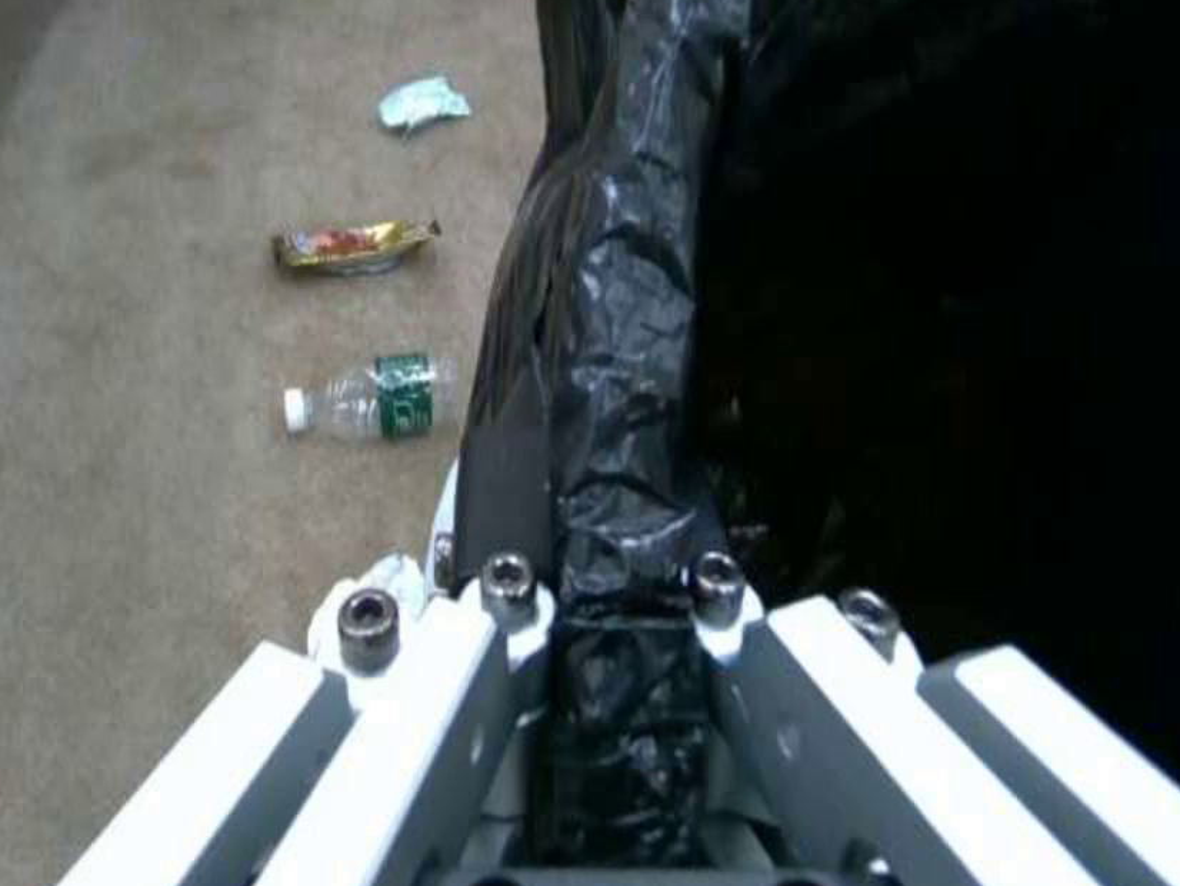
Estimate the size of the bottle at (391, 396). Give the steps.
Physical span ≈ 17.0 cm
Edges: (285, 410), (455, 389)
Apparent span = √((455 - 285)² + (410 - 389)²) = 171 px
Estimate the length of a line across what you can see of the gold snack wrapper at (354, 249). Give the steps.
Physical span ≈ 18.0 cm
Edges: (274, 258), (426, 241)
Apparent span = √((426 - 274)² + (258 - 241)²) = 153 px
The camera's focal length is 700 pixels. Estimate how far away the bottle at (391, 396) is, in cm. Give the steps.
Depth = focal length × physical span / apparent span = 700 × 17.0 / 171 = 69.6 cm
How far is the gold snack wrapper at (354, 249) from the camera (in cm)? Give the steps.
Depth = focal length × physical span / apparent span = 700 × 18.0 / 153 = 82.4 cm
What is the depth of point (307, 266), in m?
0.816
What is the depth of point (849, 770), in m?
0.071
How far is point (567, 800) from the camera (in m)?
0.091
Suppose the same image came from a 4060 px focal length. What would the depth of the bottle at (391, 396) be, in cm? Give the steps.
Depth = focal length × physical span / apparent span = 4060 × 17.0 / 171 = 403.6 cm
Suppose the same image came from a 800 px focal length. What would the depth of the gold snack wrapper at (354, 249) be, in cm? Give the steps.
Depth = focal length × physical span / apparent span = 800 × 18.0 / 153 = 94.1 cm
